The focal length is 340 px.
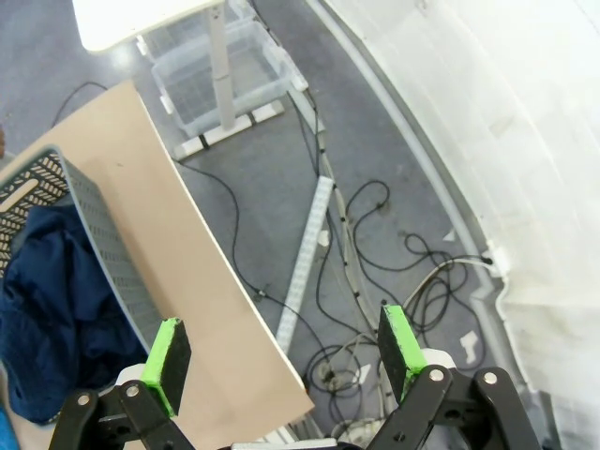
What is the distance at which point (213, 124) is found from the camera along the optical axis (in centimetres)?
131.0

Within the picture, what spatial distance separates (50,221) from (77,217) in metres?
0.042

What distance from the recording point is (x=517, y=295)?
4.095ft

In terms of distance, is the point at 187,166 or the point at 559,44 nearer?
the point at 559,44

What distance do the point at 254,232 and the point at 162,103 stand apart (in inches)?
28.97

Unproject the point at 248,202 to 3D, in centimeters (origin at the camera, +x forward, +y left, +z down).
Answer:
(137.6, 20.8, -13.6)

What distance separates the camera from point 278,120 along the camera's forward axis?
56.37 inches

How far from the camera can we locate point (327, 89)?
58.18 inches

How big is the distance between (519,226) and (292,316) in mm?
976

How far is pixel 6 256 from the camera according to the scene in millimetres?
409

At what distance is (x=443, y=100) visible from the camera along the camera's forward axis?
1.207 metres

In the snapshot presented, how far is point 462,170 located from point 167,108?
125.8 centimetres

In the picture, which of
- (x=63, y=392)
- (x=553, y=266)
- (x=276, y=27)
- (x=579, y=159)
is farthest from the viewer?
(x=276, y=27)

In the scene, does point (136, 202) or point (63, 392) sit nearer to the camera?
point (63, 392)

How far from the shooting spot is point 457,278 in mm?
1426

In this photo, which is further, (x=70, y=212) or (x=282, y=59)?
(x=282, y=59)

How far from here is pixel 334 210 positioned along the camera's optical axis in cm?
140.8

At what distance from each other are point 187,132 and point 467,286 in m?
1.391

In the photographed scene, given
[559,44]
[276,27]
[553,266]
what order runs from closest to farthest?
[559,44]
[553,266]
[276,27]

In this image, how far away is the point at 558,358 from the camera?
105.3cm

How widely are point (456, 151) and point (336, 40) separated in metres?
0.816

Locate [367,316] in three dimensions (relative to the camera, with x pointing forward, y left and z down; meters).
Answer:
(1.367, -0.281, 0.334)

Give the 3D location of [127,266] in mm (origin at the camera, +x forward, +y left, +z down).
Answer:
(406, 226, 41)
